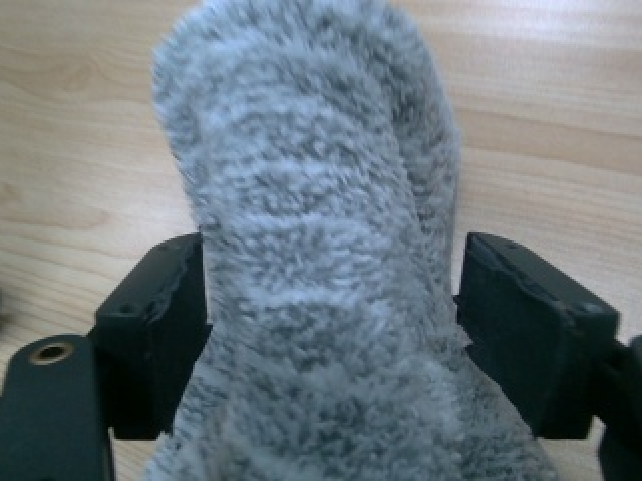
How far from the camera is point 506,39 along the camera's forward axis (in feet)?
0.52

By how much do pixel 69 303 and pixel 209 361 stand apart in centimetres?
9.1

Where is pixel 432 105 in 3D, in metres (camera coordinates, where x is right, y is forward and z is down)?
(0.021, 0.083, -0.025)

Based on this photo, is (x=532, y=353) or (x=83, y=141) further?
(x=83, y=141)

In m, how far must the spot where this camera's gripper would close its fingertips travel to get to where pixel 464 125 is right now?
0.07

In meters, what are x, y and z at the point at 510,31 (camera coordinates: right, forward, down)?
(0.068, 0.159, -0.075)

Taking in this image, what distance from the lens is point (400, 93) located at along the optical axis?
7.8 cm

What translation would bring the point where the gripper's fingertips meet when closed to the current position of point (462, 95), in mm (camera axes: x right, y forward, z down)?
(46, 40, -57)

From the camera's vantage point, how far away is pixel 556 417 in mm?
72

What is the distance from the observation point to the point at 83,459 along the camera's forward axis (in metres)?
0.04

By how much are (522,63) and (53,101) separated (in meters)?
0.19

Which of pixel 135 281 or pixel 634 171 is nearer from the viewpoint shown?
pixel 135 281

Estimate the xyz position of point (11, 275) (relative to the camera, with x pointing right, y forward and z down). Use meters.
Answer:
(-0.119, 0.161, 0.014)

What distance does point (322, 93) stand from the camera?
7.1cm

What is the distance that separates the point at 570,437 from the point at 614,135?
106 mm

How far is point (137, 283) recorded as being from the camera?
0.07 m

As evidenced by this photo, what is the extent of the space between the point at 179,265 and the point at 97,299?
88mm

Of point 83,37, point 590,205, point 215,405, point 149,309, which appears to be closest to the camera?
point 149,309

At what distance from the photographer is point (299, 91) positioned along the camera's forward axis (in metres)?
0.07

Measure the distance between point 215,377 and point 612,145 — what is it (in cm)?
13.5

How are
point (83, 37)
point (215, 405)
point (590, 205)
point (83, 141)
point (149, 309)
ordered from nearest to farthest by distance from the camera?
point (149, 309) < point (215, 405) < point (590, 205) < point (83, 141) < point (83, 37)

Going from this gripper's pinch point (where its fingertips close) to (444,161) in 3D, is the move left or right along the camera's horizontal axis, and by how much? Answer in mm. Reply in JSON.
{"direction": "right", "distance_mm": 22}

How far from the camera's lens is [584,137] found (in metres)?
0.14

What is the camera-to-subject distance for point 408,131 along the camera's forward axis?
8.2 cm

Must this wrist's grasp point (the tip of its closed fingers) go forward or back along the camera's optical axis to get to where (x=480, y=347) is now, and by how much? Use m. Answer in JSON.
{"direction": "back", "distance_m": 0.021}

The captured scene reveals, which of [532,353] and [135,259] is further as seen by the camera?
[135,259]

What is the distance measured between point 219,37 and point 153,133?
0.364ft
